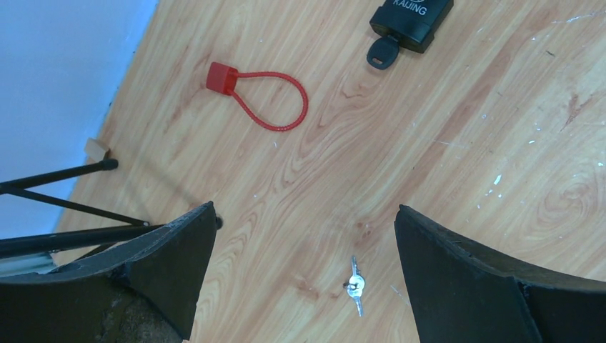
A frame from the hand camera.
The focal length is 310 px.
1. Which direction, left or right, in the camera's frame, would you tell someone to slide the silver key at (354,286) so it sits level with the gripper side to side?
left
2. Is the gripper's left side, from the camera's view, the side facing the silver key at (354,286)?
no
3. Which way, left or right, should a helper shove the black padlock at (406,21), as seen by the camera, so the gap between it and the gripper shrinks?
left
